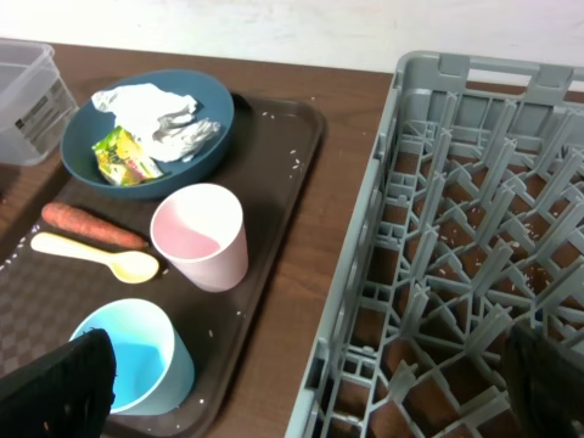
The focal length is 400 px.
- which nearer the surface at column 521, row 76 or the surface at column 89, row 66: The surface at column 521, row 76
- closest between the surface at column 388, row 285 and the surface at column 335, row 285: The surface at column 335, row 285
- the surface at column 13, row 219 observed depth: 44 centimetres
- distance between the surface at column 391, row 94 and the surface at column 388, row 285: 18 centimetres
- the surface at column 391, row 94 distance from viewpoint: 37 centimetres
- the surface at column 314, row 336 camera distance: 35 centimetres
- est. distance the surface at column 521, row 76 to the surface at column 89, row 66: 61 centimetres
